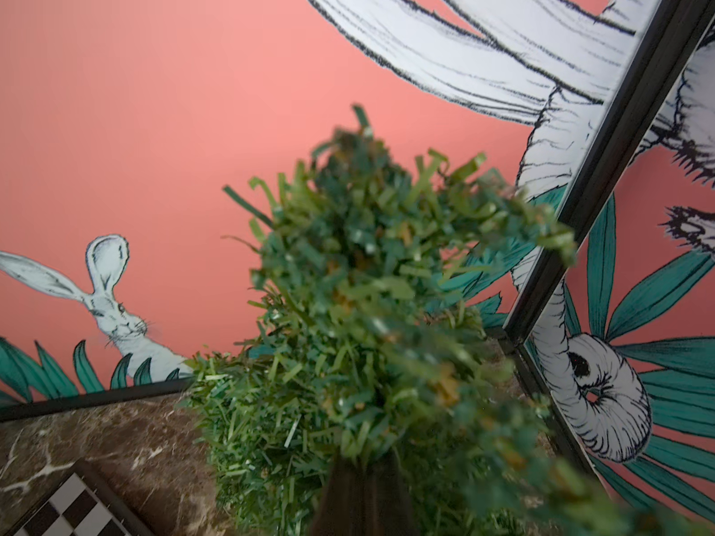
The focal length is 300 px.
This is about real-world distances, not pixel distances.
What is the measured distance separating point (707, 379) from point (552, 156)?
0.268 meters

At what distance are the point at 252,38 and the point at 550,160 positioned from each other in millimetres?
356

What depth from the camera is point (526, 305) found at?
0.539m

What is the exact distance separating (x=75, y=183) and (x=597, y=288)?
0.648 meters

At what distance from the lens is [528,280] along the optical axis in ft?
1.708

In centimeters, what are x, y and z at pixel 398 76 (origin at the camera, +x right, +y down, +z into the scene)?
(4.1, -17.7, 30.2)

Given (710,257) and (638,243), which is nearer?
(710,257)

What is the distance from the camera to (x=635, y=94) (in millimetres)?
310

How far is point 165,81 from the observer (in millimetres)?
279

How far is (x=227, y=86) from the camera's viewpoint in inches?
11.34

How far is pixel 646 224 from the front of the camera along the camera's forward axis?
1.116 feet

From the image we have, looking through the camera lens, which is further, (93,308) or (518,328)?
(518,328)

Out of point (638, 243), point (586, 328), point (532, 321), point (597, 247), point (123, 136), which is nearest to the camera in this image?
point (123, 136)

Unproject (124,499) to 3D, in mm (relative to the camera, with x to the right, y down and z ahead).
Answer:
(-327, 303, 414)

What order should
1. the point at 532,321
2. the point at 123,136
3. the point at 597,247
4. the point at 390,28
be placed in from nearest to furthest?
the point at 390,28 < the point at 123,136 < the point at 597,247 < the point at 532,321

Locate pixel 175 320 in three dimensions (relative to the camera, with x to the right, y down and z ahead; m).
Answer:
(-0.286, 0.077, 0.470)

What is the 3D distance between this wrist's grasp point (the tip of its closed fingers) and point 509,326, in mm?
585

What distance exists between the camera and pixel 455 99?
0.321m

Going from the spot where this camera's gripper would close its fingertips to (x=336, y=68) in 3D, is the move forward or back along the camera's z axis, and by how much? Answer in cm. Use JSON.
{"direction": "forward", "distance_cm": 19.7}

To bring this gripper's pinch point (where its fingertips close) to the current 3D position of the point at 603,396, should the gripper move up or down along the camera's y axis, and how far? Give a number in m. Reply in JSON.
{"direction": "down", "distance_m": 0.118}

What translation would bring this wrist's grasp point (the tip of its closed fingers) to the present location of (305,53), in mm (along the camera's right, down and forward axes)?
(-48, -237, 187)

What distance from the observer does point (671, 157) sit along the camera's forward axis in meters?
0.309

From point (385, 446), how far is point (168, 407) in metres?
0.560

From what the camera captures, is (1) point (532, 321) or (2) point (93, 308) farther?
(1) point (532, 321)

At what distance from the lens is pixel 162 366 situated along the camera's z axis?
537mm

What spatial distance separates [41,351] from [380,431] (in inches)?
25.12

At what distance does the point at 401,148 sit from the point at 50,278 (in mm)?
472
